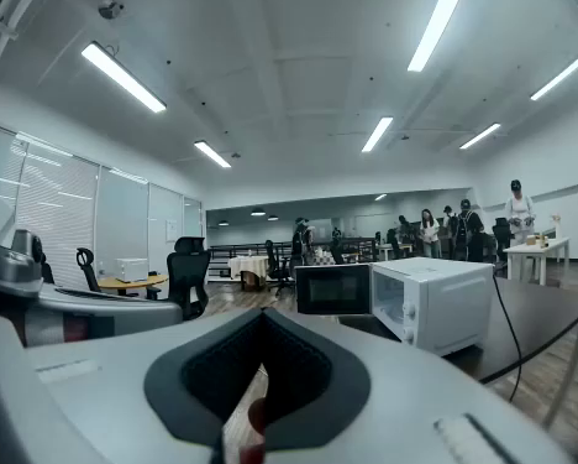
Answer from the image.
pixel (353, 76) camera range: 2.55m
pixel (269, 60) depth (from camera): 2.14m
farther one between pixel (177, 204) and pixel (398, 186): pixel (398, 186)
